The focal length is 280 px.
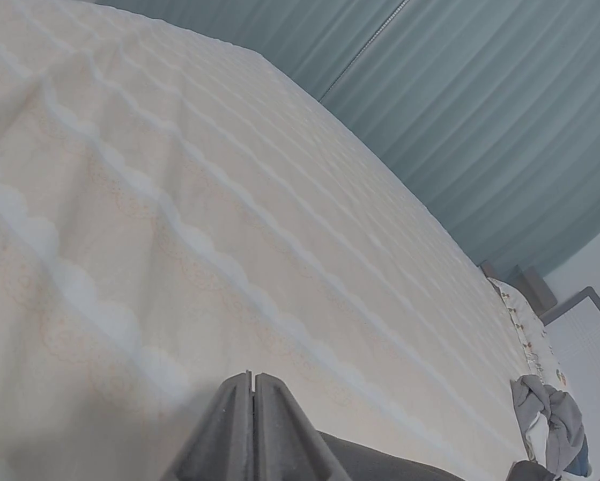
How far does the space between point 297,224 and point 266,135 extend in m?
0.17

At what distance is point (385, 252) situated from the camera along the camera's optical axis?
39.9 centimetres

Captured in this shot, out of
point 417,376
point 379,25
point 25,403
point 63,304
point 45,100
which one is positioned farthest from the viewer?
point 379,25

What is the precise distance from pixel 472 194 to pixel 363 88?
793 millimetres

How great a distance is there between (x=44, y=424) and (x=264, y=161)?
0.30 meters

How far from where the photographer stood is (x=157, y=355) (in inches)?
4.24

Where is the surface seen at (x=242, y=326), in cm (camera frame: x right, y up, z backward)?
(-3.2, -4.9, -15.1)

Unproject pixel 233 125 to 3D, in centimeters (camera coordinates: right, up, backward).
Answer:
(-7.9, 14.3, -32.1)

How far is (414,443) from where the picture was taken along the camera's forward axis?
18.9 cm

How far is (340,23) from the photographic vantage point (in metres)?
1.13

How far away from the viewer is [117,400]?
0.276ft

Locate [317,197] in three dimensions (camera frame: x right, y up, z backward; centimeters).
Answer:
(2.2, 5.3, -34.8)

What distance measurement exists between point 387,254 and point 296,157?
0.626 ft

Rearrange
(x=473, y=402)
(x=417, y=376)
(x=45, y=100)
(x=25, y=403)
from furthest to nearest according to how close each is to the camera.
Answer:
(x=473, y=402) → (x=417, y=376) → (x=45, y=100) → (x=25, y=403)

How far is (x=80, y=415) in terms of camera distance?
0.232 feet

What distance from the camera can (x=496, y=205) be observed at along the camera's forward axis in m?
1.40

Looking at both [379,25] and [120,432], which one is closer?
[120,432]

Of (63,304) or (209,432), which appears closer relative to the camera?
(209,432)

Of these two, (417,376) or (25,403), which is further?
(417,376)

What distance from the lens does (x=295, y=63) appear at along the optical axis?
1259mm

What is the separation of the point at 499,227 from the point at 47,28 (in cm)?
192.6

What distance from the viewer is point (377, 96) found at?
1267mm

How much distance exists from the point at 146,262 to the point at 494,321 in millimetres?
936
